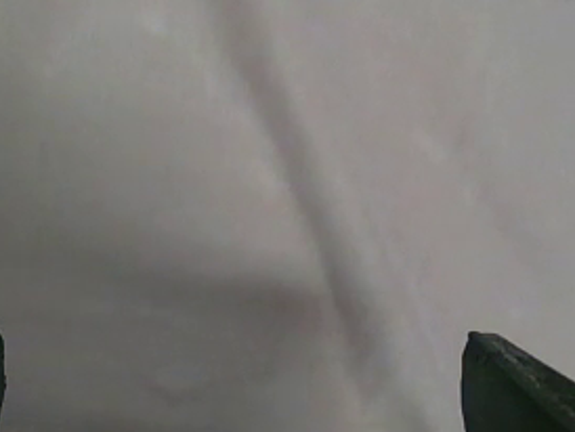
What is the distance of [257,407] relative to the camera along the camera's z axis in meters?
0.203

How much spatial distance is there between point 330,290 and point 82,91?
75mm

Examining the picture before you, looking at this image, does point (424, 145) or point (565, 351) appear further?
point (565, 351)

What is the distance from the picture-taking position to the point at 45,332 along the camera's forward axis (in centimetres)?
18.3

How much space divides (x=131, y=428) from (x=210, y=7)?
0.099 m

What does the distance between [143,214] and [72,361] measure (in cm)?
3.8

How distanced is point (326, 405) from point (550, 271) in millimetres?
69

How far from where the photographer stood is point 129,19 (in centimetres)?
17.4

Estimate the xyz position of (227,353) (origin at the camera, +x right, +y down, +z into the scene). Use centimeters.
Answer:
(-1.4, 3.3, 19.7)

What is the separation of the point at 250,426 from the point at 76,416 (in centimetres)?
4.3

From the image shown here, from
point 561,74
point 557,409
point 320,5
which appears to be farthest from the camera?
point 561,74

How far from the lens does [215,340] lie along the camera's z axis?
195mm

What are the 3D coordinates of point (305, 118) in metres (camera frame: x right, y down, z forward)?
(0.004, -0.022, 0.190)

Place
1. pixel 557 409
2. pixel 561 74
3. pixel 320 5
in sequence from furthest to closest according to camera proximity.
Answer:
pixel 561 74 > pixel 320 5 > pixel 557 409

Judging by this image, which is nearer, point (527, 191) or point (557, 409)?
point (557, 409)

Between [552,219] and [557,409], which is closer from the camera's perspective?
[557,409]

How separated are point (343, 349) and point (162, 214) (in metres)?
0.058

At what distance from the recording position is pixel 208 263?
0.191m

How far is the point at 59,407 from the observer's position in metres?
0.188

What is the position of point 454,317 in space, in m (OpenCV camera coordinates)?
(0.043, 0.026, 0.214)

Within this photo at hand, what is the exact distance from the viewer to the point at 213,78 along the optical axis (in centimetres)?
18.2

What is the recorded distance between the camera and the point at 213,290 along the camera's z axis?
0.193 meters

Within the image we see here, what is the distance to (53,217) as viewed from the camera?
0.178 metres
